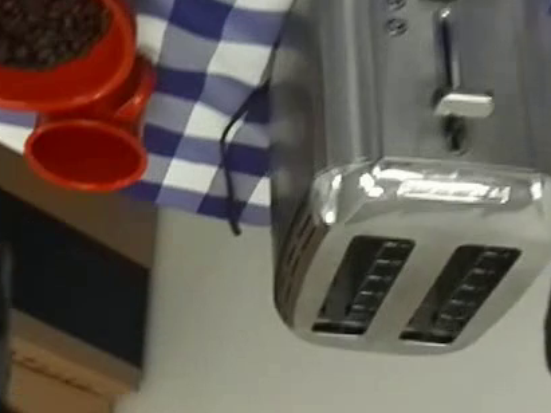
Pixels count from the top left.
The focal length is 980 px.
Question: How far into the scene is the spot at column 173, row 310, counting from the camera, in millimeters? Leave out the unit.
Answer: 1329

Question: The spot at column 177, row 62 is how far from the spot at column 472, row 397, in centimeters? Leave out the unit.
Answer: 48.9

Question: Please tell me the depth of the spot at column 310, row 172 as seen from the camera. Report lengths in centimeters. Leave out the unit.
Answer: 58.2

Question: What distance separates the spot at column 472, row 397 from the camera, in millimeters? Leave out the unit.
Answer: 1024

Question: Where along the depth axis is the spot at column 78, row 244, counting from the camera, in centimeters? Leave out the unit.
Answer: 126.3

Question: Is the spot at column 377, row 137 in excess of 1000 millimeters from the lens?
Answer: no

